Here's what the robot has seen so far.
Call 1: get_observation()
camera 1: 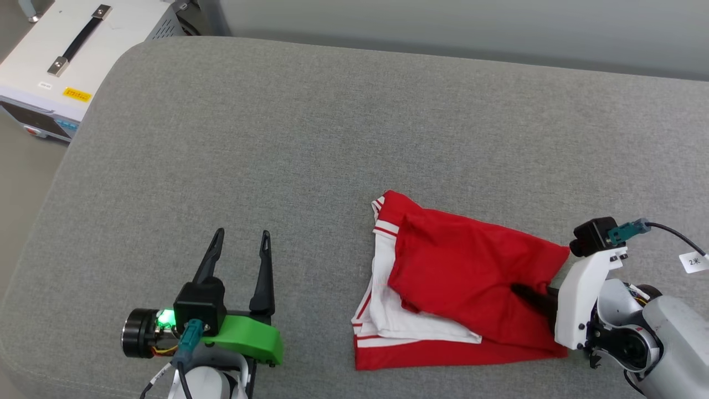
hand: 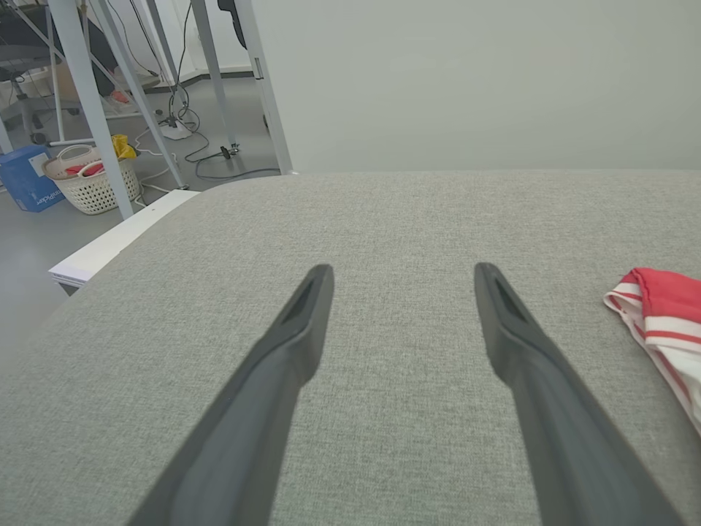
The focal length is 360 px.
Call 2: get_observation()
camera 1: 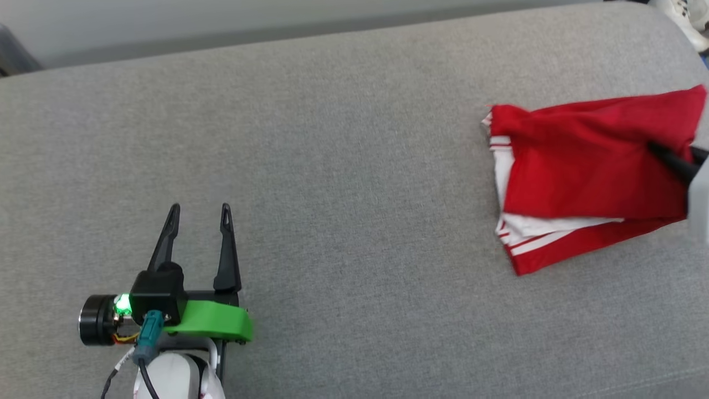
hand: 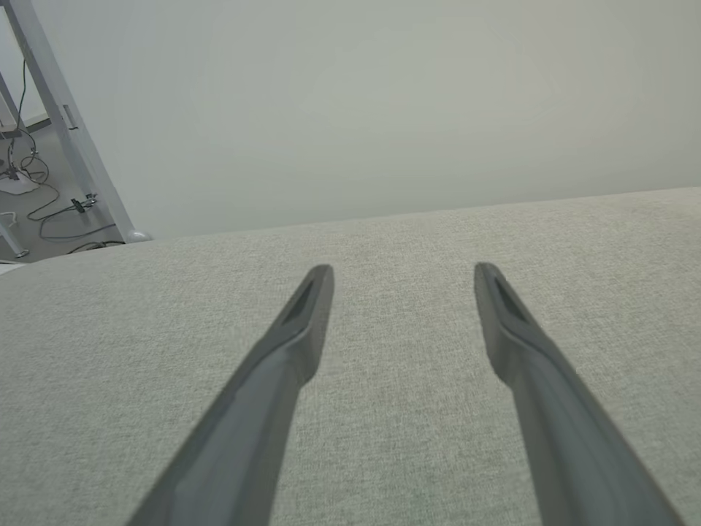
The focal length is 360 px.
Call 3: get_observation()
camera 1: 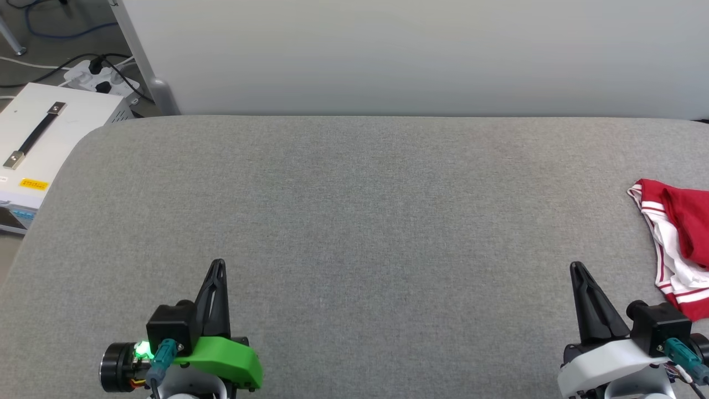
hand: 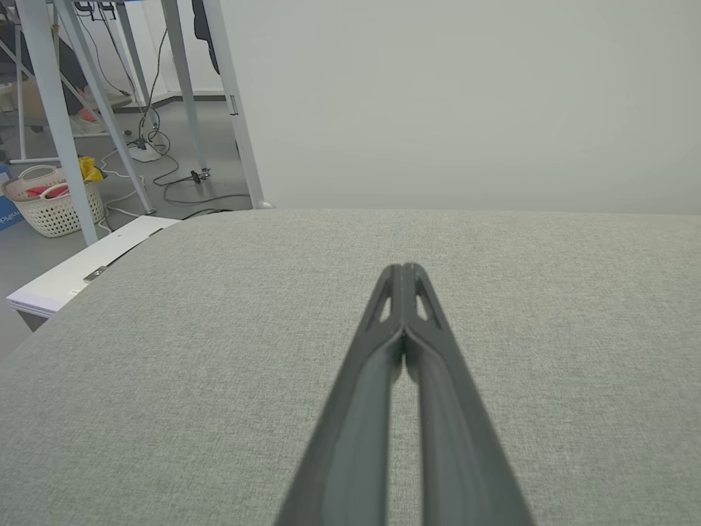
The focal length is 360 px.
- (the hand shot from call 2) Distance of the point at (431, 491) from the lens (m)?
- 0.153 m.
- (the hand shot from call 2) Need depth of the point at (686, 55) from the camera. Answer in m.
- 0.450 m.
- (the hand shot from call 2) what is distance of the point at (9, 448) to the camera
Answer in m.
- 0.198 m.
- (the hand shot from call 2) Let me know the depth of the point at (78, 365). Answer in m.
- 0.240 m.
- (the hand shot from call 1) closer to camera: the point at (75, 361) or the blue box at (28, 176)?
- The point at (75, 361).
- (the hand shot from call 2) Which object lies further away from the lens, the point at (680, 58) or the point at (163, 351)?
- The point at (680, 58).
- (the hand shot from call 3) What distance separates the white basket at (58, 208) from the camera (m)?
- 1.208 m.
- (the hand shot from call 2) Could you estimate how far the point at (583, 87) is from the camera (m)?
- 0.484 m.
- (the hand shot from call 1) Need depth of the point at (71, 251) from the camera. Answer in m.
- 1.158 m.
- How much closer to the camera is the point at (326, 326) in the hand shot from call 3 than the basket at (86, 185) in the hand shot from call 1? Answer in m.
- 0.943 m.
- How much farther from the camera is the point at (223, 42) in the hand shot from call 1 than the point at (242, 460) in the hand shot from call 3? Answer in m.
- 2.291 m.
